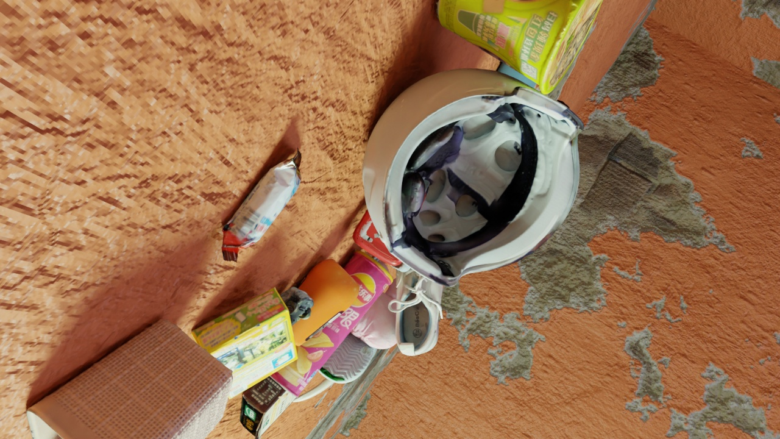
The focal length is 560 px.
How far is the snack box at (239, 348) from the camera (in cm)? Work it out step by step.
Edges: (198, 344), (282, 298)
Physical size across the view: about 9.8 cm
Apparent size = sqrt((282 - 198)^2 + (344 - 298)^2) = 96 px
Depth = focal length * physical size / apparent size = 560 * 9.8 / 96 = 57.2 cm
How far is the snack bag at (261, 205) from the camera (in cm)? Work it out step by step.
Edges: (300, 156), (223, 256)
Physical size across the view: about 10.1 cm
Apparent size = sqrt((300 - 223)^2 + (256 - 156)^2) = 126 px
Depth = focal length * physical size / apparent size = 560 * 10.1 / 126 = 44.9 cm
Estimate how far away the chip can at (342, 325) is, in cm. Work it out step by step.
Edges: (379, 260), (283, 387)
Physical size across the view: about 22.3 cm
Apparent size = sqrt((379 - 283)^2 + (387 - 260)^2) = 159 px
Depth = focal length * physical size / apparent size = 560 * 22.3 / 159 = 78.5 cm
